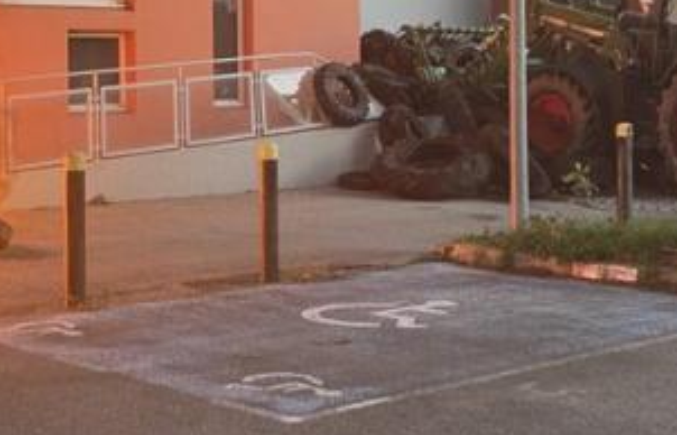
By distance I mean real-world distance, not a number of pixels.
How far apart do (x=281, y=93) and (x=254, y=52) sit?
866mm

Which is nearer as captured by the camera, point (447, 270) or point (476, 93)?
point (447, 270)

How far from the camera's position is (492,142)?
15698 mm

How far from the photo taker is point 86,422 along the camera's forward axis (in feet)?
18.3

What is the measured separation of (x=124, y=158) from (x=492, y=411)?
9.03 metres

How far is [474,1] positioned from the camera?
23.8 m

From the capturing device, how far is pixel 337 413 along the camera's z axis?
584 cm

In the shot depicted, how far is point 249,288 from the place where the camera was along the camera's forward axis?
914 centimetres

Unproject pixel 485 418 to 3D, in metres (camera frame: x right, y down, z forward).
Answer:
(0.61, 0.85, 5.84)

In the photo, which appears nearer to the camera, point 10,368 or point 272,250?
point 10,368

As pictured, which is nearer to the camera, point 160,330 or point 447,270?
point 160,330

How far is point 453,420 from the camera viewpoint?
19.0 ft

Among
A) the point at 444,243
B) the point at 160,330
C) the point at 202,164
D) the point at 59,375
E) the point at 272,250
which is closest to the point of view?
the point at 59,375

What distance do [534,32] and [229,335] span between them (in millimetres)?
10002

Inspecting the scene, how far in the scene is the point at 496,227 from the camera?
507 inches

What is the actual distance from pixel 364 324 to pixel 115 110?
306 inches

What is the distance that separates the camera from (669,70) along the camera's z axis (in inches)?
591

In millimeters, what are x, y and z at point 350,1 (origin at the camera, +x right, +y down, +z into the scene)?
(172, -2974, 18242)

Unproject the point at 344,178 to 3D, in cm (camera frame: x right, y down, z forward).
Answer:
(6, -48, 1619)

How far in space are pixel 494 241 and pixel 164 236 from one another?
2.99m

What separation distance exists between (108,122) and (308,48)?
3.70 meters

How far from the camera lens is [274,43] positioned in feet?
56.8

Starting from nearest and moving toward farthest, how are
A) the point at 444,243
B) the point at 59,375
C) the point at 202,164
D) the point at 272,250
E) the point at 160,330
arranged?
the point at 59,375
the point at 160,330
the point at 272,250
the point at 444,243
the point at 202,164
